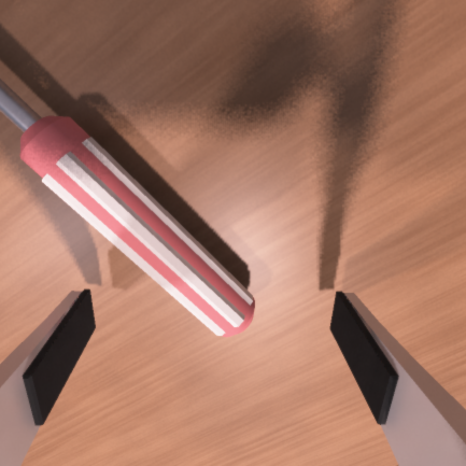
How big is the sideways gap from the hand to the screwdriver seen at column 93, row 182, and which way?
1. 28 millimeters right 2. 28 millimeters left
2
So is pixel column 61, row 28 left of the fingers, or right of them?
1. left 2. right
1
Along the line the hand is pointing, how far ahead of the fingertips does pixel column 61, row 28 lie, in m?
0.009 meters.
